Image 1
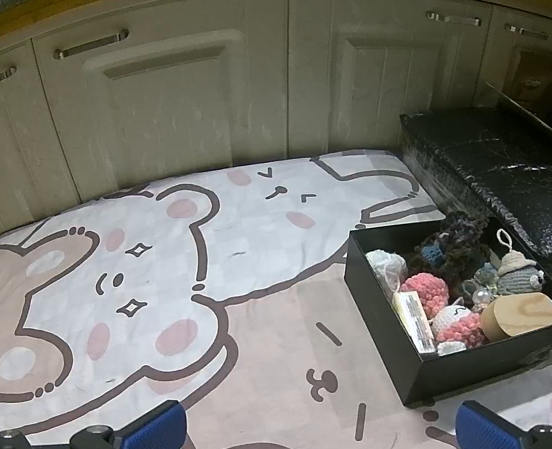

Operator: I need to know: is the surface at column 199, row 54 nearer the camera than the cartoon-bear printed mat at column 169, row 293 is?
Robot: no
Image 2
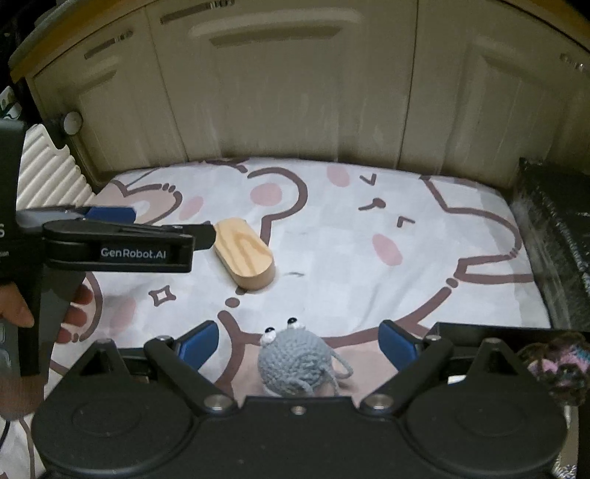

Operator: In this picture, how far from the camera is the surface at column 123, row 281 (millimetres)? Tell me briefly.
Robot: 279 millimetres, roughly.
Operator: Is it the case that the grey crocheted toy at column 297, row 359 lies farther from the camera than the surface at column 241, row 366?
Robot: no
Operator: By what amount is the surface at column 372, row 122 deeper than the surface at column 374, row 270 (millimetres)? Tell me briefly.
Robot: 60 millimetres behind.
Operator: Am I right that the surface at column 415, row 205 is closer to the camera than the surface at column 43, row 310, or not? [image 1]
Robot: no
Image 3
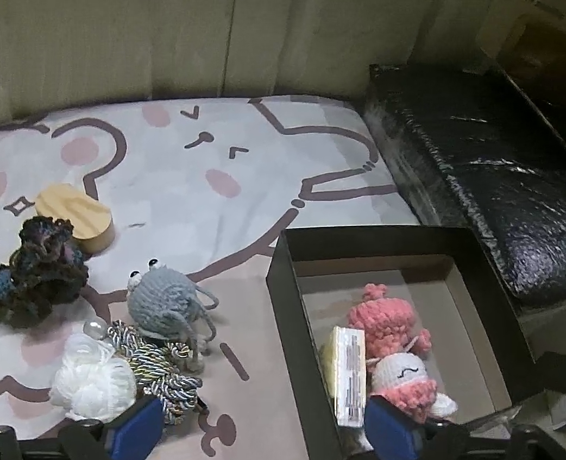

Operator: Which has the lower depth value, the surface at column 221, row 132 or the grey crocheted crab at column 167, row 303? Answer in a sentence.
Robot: That's the grey crocheted crab at column 167, row 303.
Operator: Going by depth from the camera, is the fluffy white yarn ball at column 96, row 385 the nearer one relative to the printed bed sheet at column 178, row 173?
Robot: yes
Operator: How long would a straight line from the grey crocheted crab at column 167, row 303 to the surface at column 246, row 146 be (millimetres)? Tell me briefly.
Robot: About 252 millimetres apart.
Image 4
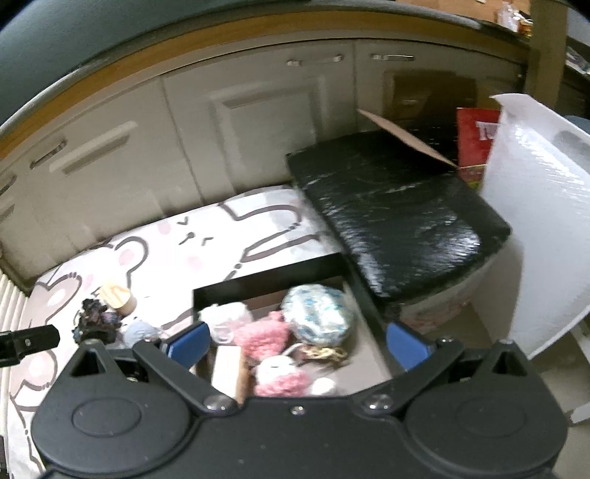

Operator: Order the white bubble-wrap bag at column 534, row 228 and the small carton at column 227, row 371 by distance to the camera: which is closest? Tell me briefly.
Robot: Looks like the small carton.
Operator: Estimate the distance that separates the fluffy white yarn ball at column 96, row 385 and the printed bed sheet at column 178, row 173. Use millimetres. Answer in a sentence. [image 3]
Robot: I'd say 257 millimetres.
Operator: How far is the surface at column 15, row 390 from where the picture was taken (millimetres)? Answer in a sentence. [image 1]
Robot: That's 361 millimetres.
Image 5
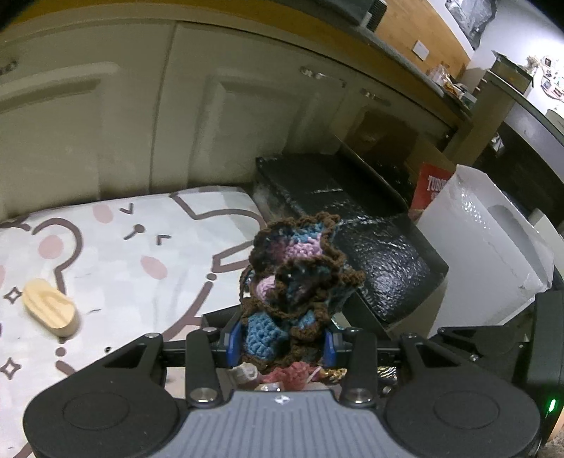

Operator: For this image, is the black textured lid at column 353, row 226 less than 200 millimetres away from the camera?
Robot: no
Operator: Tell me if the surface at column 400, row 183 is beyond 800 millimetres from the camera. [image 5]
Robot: no
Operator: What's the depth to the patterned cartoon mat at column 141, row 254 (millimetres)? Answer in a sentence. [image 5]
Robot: It's about 330 millimetres away.
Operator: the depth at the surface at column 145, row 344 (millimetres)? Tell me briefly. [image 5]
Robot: Approximately 87 millimetres.
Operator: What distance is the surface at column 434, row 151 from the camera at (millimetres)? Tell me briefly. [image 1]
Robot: Roughly 568 millimetres.
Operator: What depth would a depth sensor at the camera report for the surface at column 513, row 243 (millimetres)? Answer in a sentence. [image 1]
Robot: Its depth is about 421 millimetres.
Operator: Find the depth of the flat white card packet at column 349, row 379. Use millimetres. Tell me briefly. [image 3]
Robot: Looks like 256 millimetres.
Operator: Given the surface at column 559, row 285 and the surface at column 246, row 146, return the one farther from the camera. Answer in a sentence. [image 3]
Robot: The surface at column 246, row 146 is further away.
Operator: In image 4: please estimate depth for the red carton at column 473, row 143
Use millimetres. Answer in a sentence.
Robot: The red carton at column 473, row 143 sits about 385 millimetres away.
